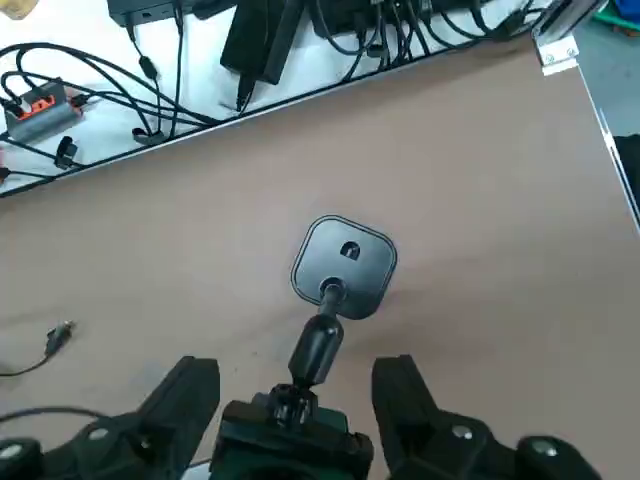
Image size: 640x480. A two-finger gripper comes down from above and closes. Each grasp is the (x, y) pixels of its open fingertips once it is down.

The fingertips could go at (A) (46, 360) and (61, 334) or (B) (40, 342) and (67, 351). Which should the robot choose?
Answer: B

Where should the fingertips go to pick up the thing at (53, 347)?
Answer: [[43, 333], [75, 342]]

